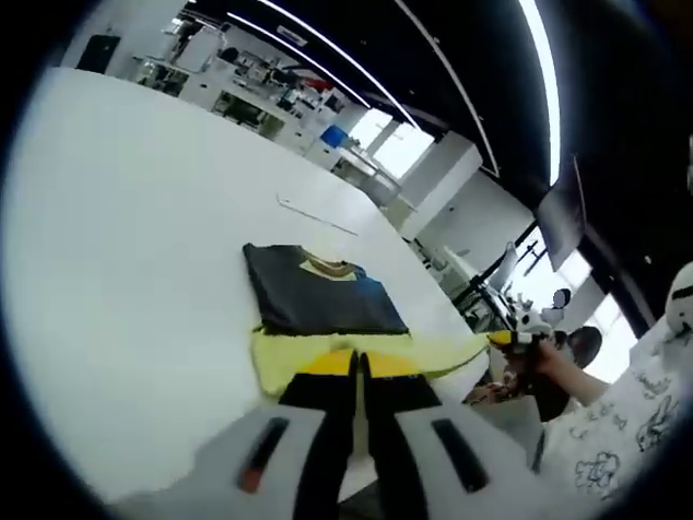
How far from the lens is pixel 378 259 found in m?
0.72

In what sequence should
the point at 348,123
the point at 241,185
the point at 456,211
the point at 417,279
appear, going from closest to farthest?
the point at 241,185 → the point at 417,279 → the point at 456,211 → the point at 348,123

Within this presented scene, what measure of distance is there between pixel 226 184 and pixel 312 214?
0.26 m

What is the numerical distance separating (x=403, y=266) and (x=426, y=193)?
3951 millimetres

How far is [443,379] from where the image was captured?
1.419ft

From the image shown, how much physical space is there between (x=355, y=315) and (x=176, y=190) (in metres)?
0.40

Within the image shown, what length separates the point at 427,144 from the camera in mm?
5183

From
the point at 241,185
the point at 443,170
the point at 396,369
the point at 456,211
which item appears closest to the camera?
the point at 396,369

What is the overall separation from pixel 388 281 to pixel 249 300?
1.434ft

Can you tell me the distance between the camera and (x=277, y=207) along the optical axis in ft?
1.75

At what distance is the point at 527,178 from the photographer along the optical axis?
3.34 metres

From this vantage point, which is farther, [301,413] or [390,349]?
[390,349]

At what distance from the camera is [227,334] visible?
0.23 m

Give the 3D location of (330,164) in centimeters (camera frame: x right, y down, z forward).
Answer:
(-19.9, -114.6, 260.1)

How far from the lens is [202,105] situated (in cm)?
145.3

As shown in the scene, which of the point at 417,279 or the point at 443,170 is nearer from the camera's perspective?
the point at 417,279

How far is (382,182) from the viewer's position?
9.651 ft

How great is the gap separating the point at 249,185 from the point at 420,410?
1.907ft

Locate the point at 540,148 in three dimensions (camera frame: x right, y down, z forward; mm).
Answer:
(2968, -1716, 2269)

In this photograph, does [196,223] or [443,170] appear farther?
[443,170]

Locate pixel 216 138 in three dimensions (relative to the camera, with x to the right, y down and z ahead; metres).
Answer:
(-0.432, -0.394, 0.592)

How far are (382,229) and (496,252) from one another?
4.49 metres

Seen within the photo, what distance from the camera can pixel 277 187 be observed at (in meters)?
0.62
